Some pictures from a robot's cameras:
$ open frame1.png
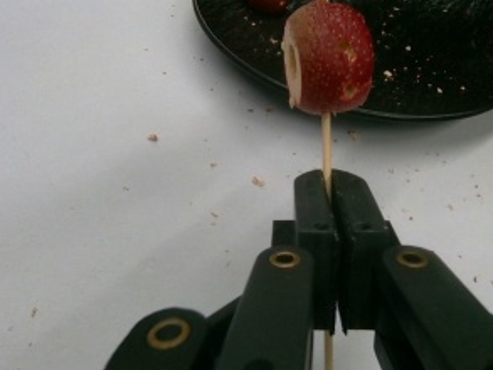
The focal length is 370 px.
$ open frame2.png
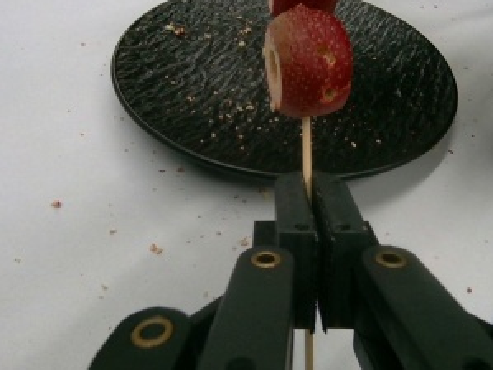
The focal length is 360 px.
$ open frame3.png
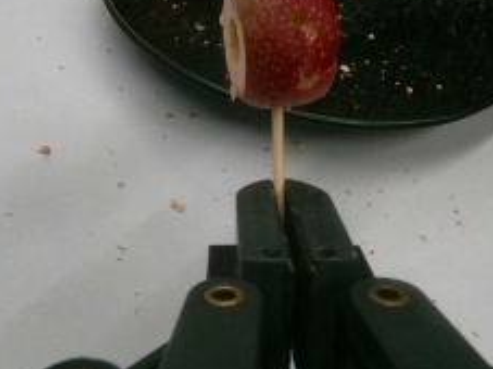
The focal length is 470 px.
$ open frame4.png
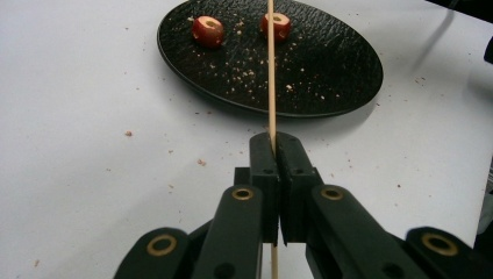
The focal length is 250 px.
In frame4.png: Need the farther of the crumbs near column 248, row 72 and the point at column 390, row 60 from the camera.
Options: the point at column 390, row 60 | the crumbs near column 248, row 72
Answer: the point at column 390, row 60
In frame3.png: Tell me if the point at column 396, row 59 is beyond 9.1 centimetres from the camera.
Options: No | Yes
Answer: Yes
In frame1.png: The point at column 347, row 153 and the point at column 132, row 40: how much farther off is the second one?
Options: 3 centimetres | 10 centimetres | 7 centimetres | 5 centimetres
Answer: 5 centimetres
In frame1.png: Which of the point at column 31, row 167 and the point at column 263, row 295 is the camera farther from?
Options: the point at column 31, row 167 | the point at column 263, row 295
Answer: the point at column 31, row 167
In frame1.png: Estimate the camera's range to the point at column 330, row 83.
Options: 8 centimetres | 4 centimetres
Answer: 8 centimetres
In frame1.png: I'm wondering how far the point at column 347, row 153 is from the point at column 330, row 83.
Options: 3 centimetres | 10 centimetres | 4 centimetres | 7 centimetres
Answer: 10 centimetres
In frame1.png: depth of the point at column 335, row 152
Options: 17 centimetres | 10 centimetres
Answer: 17 centimetres
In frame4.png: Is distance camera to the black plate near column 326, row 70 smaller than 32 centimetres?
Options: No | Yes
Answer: Yes
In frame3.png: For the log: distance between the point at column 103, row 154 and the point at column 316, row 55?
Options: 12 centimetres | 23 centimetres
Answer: 12 centimetres
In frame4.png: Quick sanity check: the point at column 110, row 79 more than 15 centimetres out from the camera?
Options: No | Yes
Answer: Yes
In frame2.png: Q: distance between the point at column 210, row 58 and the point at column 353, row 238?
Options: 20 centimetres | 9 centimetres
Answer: 20 centimetres
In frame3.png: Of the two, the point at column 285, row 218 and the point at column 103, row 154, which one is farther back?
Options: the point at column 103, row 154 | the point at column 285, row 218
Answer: the point at column 103, row 154
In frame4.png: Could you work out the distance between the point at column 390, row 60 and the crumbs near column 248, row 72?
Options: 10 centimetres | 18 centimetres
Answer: 18 centimetres
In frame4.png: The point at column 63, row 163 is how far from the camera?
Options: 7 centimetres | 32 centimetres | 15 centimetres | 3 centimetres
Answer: 15 centimetres
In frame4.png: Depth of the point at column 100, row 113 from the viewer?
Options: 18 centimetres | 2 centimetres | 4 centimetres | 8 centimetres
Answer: 18 centimetres
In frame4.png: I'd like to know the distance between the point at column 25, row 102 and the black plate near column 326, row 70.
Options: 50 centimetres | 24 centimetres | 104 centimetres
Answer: 24 centimetres
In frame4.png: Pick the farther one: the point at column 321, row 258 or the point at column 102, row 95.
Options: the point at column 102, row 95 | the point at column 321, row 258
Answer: the point at column 102, row 95
